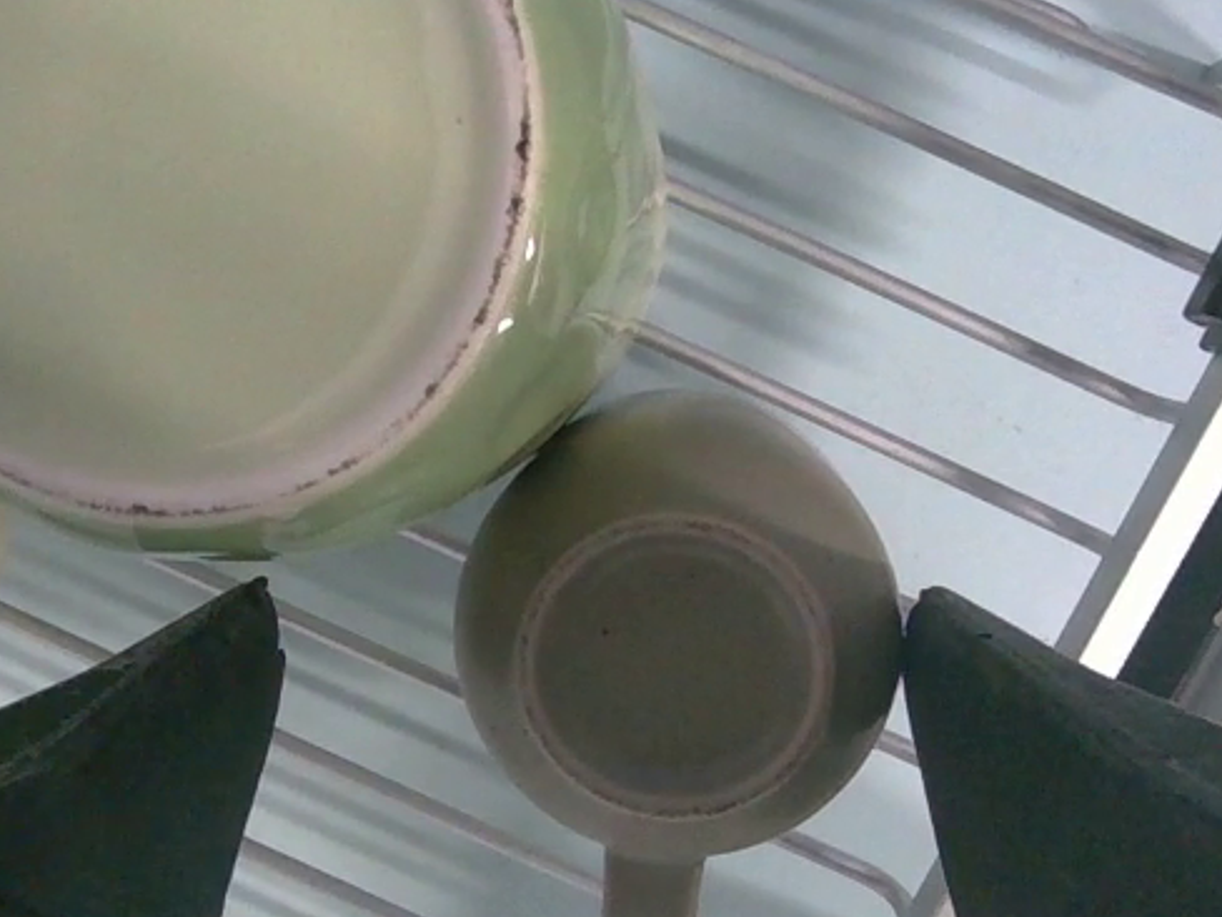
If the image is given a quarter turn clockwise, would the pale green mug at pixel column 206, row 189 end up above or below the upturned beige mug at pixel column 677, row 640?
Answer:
above
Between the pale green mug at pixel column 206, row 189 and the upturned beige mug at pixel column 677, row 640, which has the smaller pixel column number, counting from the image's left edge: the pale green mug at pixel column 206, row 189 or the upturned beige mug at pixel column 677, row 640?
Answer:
the pale green mug
